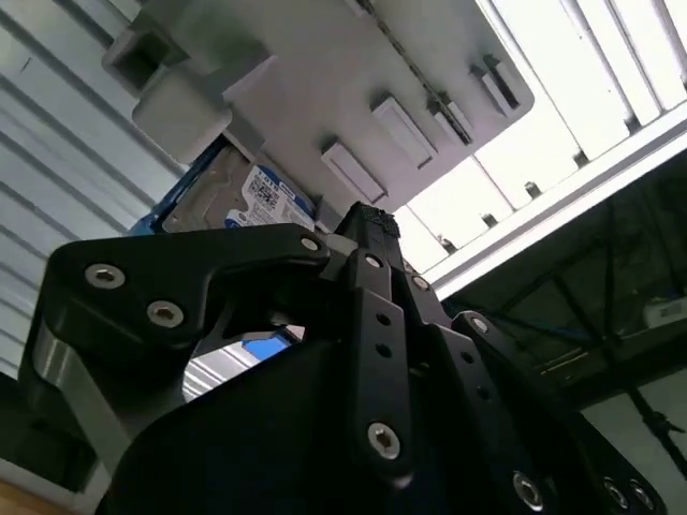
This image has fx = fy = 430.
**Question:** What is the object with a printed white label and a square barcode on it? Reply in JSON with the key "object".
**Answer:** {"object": "hard drive"}

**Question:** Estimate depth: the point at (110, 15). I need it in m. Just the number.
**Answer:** 0.275

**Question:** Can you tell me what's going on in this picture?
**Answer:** A black robot gripper is in front of a grey plastic part and a labelled hard drive, with ribbed pale surfaces around them.

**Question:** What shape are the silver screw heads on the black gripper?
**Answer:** The silver screw heads are round.

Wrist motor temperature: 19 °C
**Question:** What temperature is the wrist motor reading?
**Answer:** The wrist motor is reading 19 °C.

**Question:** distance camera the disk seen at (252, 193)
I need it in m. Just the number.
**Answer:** 0.260

